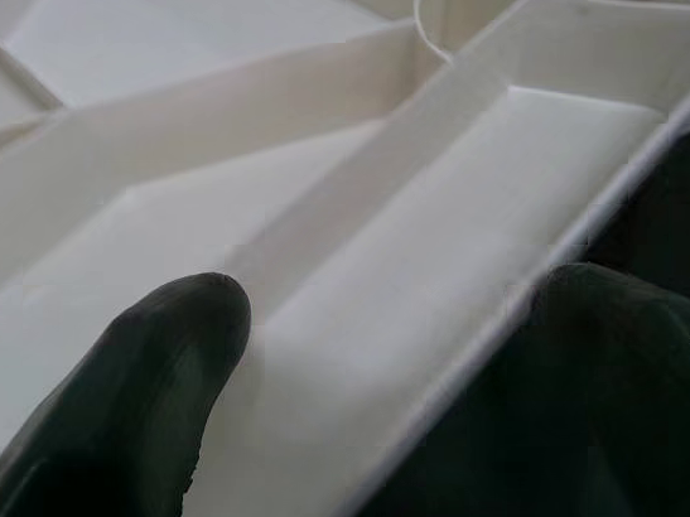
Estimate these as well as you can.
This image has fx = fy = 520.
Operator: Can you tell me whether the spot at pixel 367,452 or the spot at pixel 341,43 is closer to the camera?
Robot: spot at pixel 367,452
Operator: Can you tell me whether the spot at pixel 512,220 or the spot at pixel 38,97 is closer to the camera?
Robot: spot at pixel 512,220
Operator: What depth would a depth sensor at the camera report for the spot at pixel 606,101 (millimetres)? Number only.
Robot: 138
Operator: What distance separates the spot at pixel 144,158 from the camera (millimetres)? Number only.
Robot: 150
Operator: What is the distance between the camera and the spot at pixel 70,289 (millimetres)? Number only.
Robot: 133
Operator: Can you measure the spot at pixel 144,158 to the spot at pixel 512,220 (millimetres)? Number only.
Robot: 104
